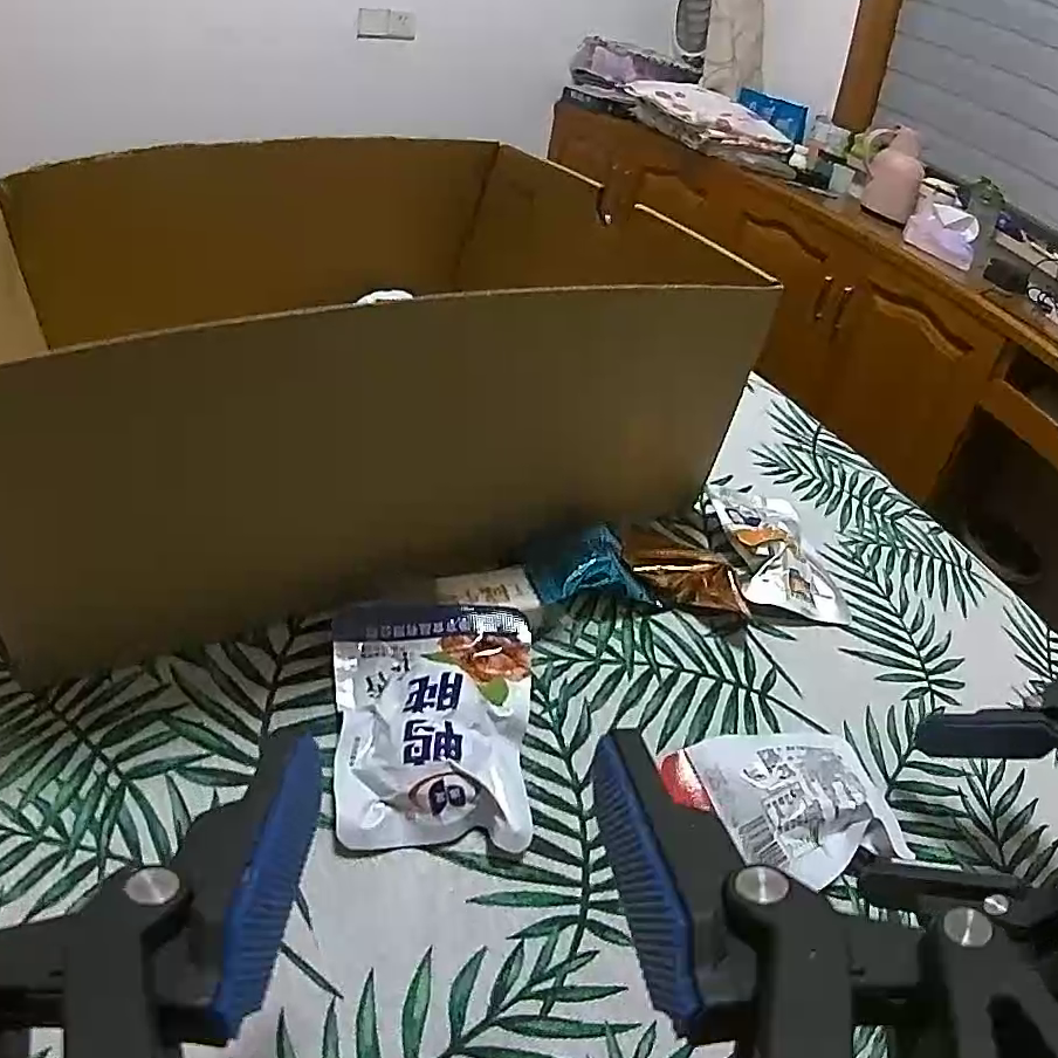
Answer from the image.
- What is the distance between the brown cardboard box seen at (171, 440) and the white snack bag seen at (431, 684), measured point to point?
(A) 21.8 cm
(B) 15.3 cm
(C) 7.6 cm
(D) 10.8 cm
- (D)
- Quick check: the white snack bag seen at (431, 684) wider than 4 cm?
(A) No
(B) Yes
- (B)
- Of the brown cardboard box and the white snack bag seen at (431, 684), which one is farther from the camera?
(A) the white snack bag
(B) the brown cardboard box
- (A)
